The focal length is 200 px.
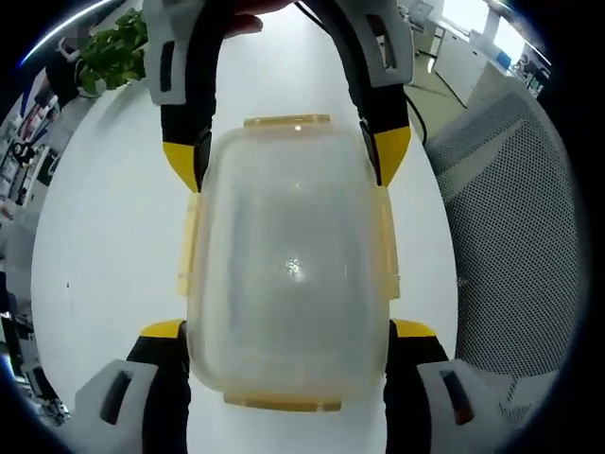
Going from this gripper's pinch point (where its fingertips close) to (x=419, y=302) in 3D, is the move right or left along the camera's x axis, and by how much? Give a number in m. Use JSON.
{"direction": "right", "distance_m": 0.117}

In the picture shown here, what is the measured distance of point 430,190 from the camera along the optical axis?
0.599 ft

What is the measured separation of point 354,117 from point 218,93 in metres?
0.224

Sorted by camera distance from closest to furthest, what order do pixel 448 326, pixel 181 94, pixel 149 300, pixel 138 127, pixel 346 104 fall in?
pixel 181 94
pixel 448 326
pixel 149 300
pixel 346 104
pixel 138 127

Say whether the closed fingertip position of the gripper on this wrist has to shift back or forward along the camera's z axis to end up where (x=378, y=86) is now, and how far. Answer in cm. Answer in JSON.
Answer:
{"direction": "back", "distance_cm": 4.8}

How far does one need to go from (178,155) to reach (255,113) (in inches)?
6.35

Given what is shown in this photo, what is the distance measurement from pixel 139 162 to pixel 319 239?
0.968 ft

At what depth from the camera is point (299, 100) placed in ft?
0.769

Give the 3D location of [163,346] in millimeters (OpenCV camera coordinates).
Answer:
(-61, 54, 66)

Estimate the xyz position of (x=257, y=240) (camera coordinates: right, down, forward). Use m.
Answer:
(-0.029, 0.009, 0.151)

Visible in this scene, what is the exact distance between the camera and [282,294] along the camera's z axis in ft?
0.459

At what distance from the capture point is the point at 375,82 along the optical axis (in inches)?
2.96

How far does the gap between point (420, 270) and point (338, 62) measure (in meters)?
0.367

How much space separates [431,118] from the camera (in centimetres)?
121.1

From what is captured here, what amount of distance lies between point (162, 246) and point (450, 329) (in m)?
0.315

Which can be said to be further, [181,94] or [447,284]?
[447,284]

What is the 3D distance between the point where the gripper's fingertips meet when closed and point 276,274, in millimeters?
28

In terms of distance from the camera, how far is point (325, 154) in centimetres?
16.7

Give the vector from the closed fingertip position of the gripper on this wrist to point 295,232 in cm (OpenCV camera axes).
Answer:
(0.3, -4.8, 2.7)

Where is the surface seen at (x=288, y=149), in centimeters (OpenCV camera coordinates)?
(-0.6, -7.1, 17.0)

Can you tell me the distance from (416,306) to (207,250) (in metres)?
0.188

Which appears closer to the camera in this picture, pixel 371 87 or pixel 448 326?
pixel 371 87

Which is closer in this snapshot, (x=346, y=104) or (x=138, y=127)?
(x=346, y=104)

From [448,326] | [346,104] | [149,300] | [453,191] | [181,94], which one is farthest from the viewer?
[346,104]

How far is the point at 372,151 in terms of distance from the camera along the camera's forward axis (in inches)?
4.36

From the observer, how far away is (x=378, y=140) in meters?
0.102

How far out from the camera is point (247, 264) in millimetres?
147
